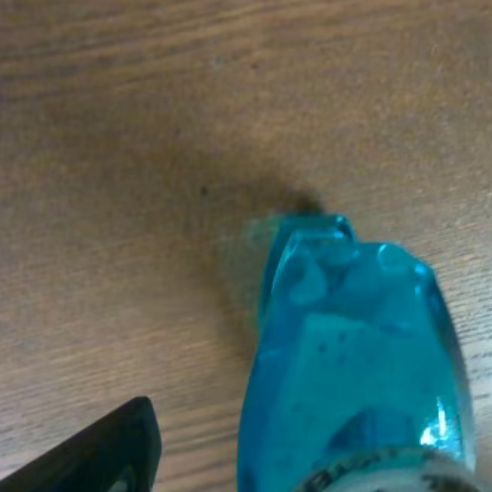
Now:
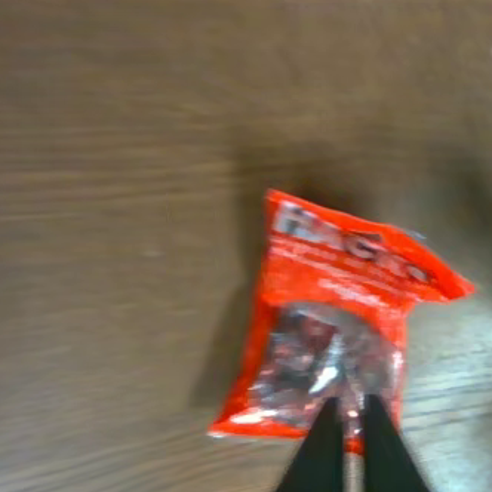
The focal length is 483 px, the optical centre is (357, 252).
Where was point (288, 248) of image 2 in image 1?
out of view
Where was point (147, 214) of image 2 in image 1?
out of view
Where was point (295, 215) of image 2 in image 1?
out of view
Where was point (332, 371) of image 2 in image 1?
out of view
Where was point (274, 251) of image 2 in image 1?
out of view
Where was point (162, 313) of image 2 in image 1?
out of view
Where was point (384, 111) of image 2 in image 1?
out of view
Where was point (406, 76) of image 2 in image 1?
out of view
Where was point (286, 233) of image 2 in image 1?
out of view
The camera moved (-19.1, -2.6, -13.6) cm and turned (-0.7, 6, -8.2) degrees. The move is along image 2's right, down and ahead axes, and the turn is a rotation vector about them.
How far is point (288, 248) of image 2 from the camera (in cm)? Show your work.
Match in image 1: out of view, so can't triangulate
Estimated depth ≈ 25.4 cm
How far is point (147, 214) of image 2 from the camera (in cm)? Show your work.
Match in image 1: out of view, so can't triangulate
Estimated depth ≈ 26.0 cm
